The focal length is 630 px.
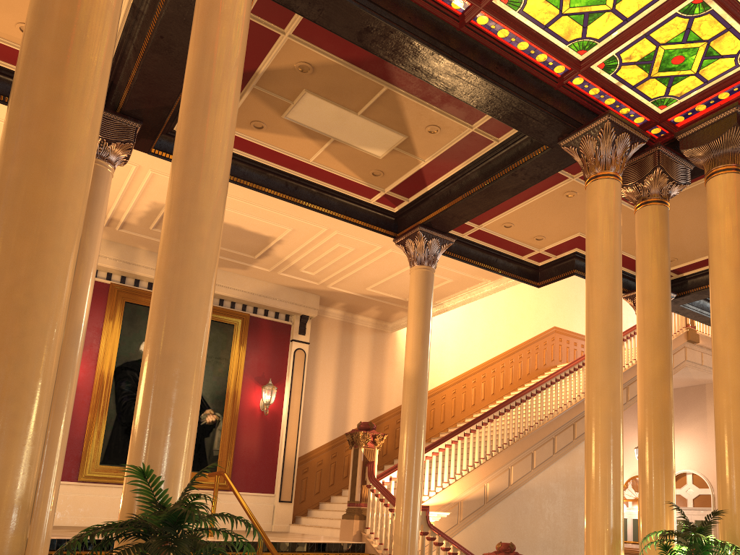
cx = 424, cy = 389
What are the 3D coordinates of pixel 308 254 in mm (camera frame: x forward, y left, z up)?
(10963, 1962, 2351)

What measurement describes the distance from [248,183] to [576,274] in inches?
210

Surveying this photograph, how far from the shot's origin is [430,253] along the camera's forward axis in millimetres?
8895

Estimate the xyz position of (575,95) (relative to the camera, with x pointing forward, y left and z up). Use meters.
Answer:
(6.33, -1.53, 2.97)

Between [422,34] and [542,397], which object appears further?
[542,397]

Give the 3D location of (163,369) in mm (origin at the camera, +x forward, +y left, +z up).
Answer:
(3547, 1446, 112)

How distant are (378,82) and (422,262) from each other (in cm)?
291

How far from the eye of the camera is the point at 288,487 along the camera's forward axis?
12.4m

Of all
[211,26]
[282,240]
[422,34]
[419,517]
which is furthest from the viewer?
[282,240]

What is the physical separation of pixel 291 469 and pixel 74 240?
1008 centimetres

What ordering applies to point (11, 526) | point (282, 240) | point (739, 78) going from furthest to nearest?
point (282, 240), point (739, 78), point (11, 526)

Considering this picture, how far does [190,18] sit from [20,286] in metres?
3.88

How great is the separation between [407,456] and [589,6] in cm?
535

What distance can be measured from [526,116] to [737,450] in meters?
3.81

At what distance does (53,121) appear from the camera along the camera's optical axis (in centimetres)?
260

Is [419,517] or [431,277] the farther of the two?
[431,277]

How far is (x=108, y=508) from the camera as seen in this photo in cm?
1054

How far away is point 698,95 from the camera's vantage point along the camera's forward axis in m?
6.28

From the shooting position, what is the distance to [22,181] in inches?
99.1

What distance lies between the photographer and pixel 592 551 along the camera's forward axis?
18.5 ft

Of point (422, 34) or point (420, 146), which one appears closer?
point (422, 34)

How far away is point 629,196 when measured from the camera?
704cm

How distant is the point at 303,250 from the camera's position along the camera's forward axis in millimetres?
10790
